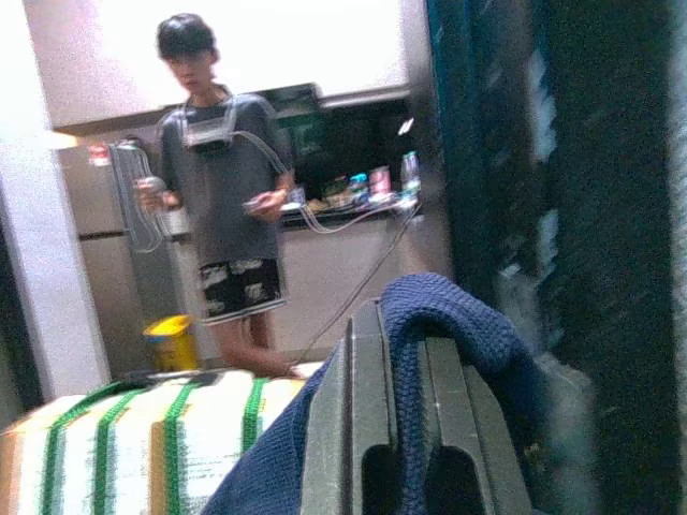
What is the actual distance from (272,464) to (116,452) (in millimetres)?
290

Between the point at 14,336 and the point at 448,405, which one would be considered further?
the point at 14,336

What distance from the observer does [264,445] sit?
0.346 ft

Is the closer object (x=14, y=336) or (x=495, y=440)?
(x=495, y=440)

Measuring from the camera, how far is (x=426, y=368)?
7.8cm

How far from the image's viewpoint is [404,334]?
8.2 centimetres

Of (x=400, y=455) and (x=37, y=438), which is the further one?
(x=37, y=438)

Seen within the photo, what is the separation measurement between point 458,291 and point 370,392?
0.031 m

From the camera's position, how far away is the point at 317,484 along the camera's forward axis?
2.44 inches

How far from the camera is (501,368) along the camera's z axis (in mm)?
83

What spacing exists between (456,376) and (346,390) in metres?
0.019

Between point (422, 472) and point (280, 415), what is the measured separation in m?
0.046

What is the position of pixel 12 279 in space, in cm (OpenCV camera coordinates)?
(-74.1, 6.9, 96.1)

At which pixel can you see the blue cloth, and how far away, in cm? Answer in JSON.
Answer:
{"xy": [429, 311], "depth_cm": 8.3}

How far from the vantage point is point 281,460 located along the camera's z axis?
3.84 inches

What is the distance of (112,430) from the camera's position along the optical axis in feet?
1.061

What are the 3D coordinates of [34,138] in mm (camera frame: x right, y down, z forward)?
(-744, -265, 1037)

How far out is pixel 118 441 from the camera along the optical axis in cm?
32.4
